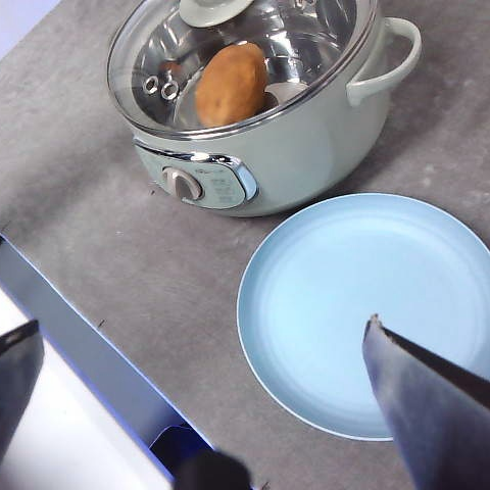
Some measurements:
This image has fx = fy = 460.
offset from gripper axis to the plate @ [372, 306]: 13.6 centimeters right and 11.1 centimeters down
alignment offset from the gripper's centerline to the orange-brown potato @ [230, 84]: 2.3 centimeters right and 5.6 centimeters up
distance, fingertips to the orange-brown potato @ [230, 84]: 33.0 centimeters
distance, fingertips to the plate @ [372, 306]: 27.8 centimeters
